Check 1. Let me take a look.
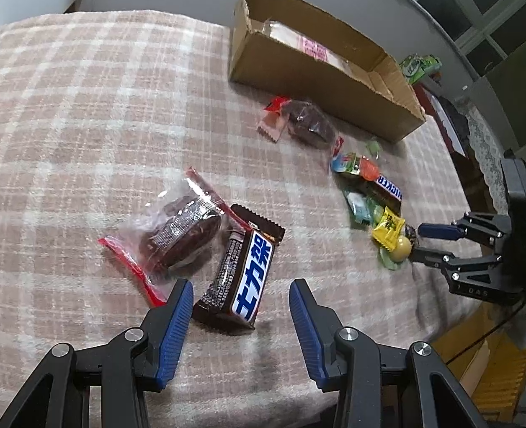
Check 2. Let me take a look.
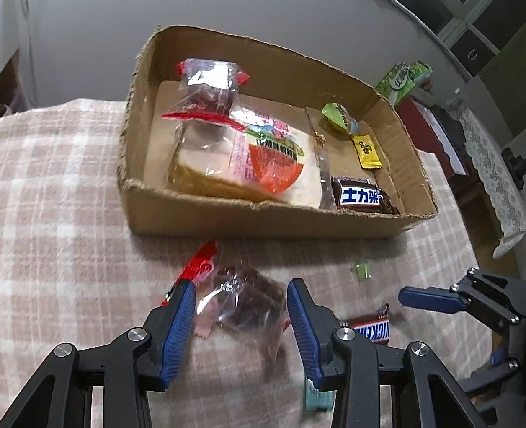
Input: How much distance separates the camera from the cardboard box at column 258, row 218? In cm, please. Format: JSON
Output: {"estimate_cm": 13.7}
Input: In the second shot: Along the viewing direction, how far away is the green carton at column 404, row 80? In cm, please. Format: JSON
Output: {"estimate_cm": 68.9}
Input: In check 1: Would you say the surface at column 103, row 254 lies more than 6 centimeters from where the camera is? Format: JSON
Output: {"estimate": true}
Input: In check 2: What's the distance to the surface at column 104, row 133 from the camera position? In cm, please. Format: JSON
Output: {"estimate_cm": 16.9}
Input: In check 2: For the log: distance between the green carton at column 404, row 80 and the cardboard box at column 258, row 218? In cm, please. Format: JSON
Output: {"estimate_cm": 86.1}
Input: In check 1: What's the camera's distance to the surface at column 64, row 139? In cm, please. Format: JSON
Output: {"estimate_cm": 13.9}
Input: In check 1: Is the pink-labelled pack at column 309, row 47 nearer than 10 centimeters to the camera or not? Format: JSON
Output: {"estimate": false}
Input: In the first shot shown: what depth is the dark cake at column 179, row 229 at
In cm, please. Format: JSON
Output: {"estimate_cm": 13.2}
